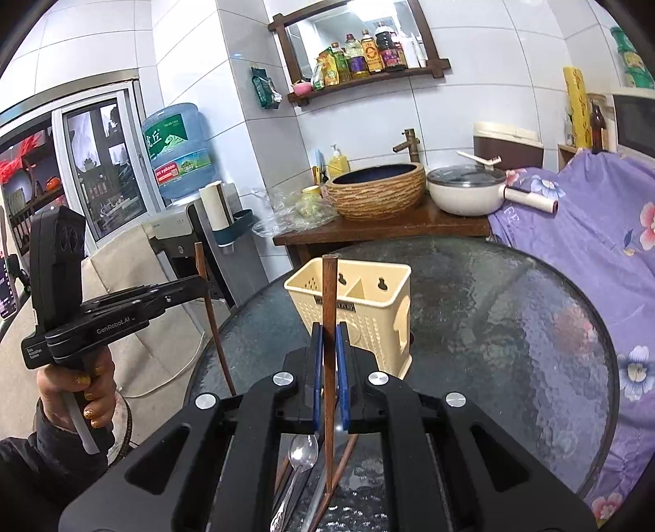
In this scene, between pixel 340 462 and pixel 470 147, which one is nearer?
pixel 340 462

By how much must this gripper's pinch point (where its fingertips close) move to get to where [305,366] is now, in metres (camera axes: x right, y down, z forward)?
(-0.009, 0.001, -0.043)

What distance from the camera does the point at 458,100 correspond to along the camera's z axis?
811 millimetres

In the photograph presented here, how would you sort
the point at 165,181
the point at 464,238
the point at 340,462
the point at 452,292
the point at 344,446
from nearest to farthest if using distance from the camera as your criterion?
1. the point at 340,462
2. the point at 344,446
3. the point at 452,292
4. the point at 464,238
5. the point at 165,181

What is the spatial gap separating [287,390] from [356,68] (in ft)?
3.798

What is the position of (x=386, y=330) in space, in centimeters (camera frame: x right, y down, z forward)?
(6.1, 6.9, 25.0)

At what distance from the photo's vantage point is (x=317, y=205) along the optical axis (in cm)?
96.4

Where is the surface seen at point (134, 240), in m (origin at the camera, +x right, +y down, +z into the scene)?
(-0.845, -0.105, 0.865)

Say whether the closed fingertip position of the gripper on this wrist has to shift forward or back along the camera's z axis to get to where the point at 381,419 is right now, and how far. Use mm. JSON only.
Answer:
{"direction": "back", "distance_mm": 65}

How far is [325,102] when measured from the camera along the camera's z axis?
1.039 meters

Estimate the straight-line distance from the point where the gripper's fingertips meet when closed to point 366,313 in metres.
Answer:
0.126

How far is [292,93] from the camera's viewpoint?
1.007 meters

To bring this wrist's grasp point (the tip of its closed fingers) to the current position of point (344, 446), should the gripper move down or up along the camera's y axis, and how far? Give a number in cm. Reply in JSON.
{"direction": "down", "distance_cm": 18.1}

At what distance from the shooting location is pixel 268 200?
3.180 feet

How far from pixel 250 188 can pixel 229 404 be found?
1.014 m

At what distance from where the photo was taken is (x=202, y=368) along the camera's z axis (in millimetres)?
420

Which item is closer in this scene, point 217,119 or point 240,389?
point 240,389

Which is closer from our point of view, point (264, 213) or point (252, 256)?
point (264, 213)

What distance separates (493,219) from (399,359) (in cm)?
60.6

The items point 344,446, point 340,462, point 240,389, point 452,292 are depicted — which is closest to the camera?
point 340,462

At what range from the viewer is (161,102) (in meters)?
0.882

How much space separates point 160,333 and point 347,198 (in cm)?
101.7

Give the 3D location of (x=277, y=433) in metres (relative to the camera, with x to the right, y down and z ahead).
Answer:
(-0.015, 0.050, 0.061)

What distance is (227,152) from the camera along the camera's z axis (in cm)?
92.2

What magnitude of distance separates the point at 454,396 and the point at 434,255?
553mm

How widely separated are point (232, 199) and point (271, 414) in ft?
3.468

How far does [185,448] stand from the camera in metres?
0.044
